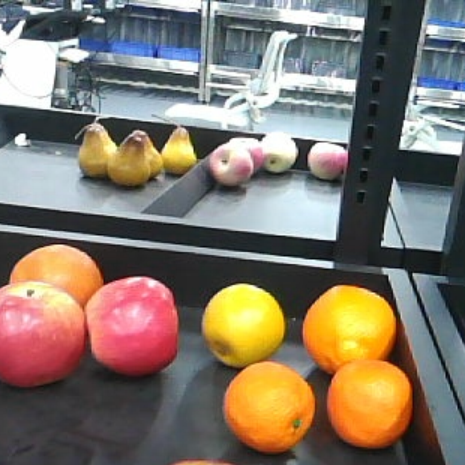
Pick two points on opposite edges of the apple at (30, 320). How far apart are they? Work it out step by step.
Real span: about 9.5 cm
Endpoints: (30, 281), (30, 386)
Span in the image = 386 - 281 = 105 px
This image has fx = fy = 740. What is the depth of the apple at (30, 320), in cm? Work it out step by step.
Depth = focal length * real span / span in the image = 740 * 9.5 / 105 = 67.0 cm
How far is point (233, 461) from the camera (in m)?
0.604
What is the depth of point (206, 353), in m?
0.784
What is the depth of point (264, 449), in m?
0.601
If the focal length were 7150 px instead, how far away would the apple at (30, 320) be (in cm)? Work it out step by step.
Depth = focal length * real span / span in the image = 7150 * 9.5 / 105 = 646.9 cm
